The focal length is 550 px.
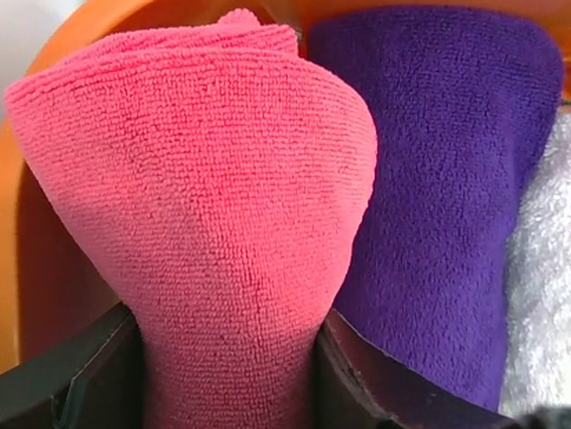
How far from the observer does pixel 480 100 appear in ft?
0.548

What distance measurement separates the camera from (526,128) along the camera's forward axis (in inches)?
6.80

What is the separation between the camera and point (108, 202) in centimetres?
10.1

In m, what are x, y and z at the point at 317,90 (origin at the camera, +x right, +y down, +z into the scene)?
(0.006, -0.023, 0.104)

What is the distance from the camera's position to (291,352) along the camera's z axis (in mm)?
108

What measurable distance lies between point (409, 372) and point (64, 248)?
11.3cm

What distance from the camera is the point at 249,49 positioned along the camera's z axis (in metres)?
0.098

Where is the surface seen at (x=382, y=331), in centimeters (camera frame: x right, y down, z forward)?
(3.2, 3.9, 18.2)

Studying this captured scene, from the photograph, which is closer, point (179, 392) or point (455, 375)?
point (179, 392)

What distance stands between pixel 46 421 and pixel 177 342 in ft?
0.131

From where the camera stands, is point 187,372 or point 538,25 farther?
point 538,25

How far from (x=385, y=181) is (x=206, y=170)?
9.1 cm

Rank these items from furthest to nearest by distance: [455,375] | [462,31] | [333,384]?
[455,375] > [462,31] > [333,384]

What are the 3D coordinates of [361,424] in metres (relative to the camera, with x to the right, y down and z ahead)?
(0.010, 0.027, 0.070)

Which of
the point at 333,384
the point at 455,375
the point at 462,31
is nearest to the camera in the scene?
the point at 333,384

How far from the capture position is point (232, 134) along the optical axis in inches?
3.84

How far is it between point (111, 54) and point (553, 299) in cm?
15.2

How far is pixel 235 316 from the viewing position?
0.102 meters

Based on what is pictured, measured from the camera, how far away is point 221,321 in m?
0.102

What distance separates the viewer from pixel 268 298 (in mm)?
103

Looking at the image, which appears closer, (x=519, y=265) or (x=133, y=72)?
(x=133, y=72)

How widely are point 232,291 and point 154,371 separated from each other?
26 mm

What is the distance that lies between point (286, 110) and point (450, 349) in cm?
11.7
